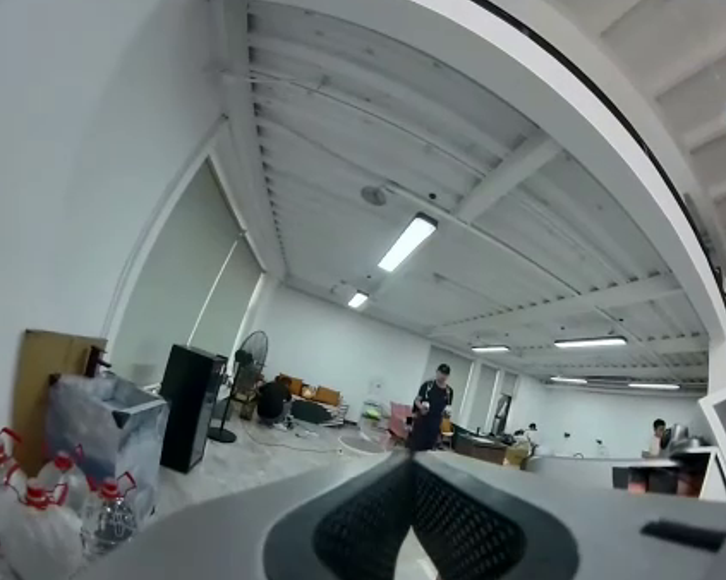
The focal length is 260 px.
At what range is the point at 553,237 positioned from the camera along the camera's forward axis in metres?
1.93

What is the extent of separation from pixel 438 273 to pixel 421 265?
27.7 cm

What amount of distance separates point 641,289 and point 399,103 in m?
2.80

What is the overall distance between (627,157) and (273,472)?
3.73m

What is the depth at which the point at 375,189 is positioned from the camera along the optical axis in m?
1.80

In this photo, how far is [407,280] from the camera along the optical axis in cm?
396.6

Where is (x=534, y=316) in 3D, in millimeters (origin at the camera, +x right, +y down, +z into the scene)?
(2529, 343, 3330)

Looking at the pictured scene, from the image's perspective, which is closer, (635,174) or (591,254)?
(635,174)

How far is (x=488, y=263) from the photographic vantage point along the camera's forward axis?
2.71 m

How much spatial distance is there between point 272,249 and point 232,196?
60.03 inches

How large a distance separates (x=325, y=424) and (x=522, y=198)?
4.91 meters

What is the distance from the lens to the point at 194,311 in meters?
2.83

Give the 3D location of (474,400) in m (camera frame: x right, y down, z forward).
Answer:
(2.399, 2.410, 4.994)

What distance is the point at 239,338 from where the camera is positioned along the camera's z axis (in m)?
4.65

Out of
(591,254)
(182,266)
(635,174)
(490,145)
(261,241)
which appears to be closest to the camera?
(635,174)

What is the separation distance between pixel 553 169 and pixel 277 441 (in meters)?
4.13

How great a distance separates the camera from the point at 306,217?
3260 mm

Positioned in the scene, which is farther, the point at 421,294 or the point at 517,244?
the point at 421,294

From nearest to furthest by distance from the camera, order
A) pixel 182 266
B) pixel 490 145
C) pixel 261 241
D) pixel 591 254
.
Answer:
1. pixel 490 145
2. pixel 591 254
3. pixel 182 266
4. pixel 261 241

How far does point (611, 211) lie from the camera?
137.4 cm

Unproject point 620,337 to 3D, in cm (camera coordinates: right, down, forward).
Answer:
(341.3, 53.1, 242.8)

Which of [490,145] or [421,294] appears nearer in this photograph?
[490,145]

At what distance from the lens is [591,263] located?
6.416ft
